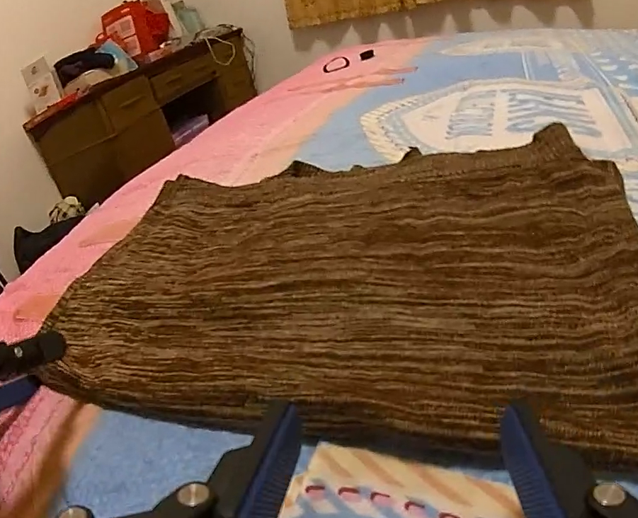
Operator: What's the range from the camera to pixel 205,83?
Robot: 210.3 centimeters
Operator: Pixel 580,485 vs pixel 139,149: is the first one nearer the camera?
Robot: yes
Operator: Tell me the distance from the camera to pixel 195,242.
Robot: 33.7 centimeters
Operator: Of the two, pixel 559,136 and pixel 513,10, which is closest to the camera?
Robot: pixel 559,136
